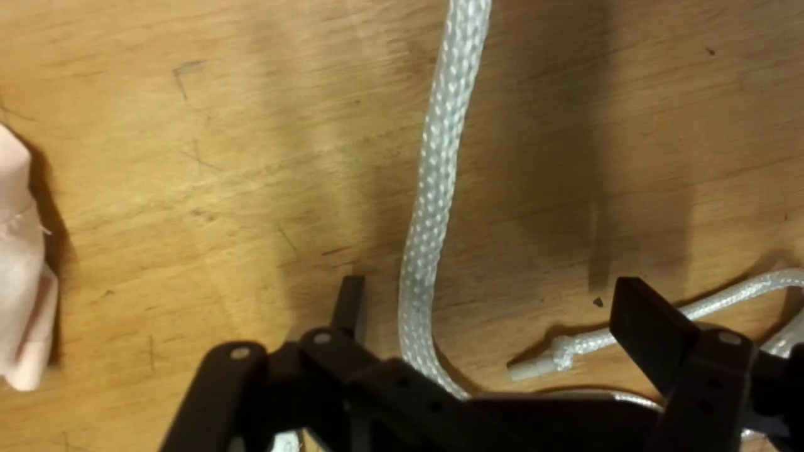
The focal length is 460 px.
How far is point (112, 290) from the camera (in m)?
0.18
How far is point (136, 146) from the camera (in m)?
0.17
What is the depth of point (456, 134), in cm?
16.0
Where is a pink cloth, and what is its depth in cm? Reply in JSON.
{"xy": [29, 283], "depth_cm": 16.0}
